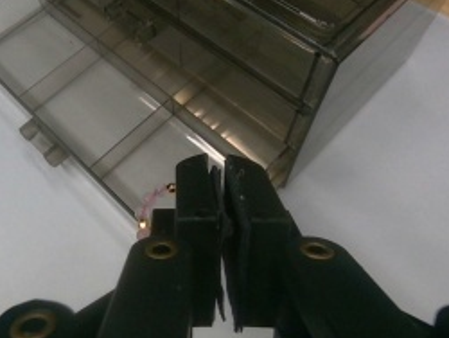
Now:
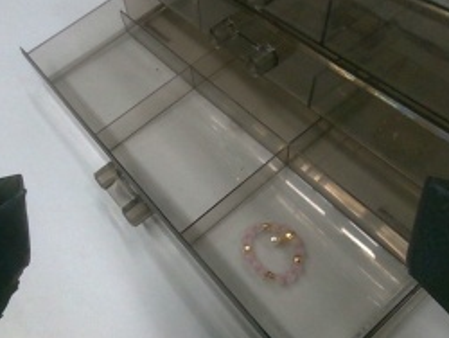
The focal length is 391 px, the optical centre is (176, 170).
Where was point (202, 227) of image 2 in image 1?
[108, 163]
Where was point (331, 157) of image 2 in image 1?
[208, 106]
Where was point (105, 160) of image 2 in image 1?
[27, 118]
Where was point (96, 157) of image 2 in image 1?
[20, 116]
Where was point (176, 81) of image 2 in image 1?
[86, 51]
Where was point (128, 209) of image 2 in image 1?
[48, 154]
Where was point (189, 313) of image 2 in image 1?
[101, 229]
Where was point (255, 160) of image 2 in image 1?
[149, 111]
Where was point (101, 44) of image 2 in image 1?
[20, 20]
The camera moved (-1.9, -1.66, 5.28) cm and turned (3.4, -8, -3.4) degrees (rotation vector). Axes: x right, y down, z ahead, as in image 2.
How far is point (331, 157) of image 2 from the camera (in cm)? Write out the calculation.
Same point in image 1: (208, 106)
Lens distortion: small
Corrected for the turn = (208, 106) rotated by (-3.4, 8, 3.4) degrees = (267, 132)
Parallax in x = 267 - 331 = -64 px
Pixels from centre = 267 - 176 = 91 px
Depth = (focal length * move right - pixels from centre * move ahead) / parallax = (391 * (-1.9) - 91 * 5.28) / (-64) = (-742.9 - 480.48) / (-64) = -1223.38 / (-64) = 19.1 cm
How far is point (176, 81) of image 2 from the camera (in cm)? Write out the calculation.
Same point in image 1: (86, 51)
Lens distortion: small
Corrected for the turn = (86, 51) rotated by (-3.4, 8, 3.4) degrees = (149, 75)
Parallax in x = 149 - 176 = -27 px
Pixels from centre = 149 - 176 = -27 px
Depth = (focal length * move right - pixels from centre * move ahead) / parallax = (391 * (-1.9) - (-27) * 5.28) / (-27) = (-742.9 - (-142.56)) / (-27) = -600.34 / (-27) = 22.2 cm
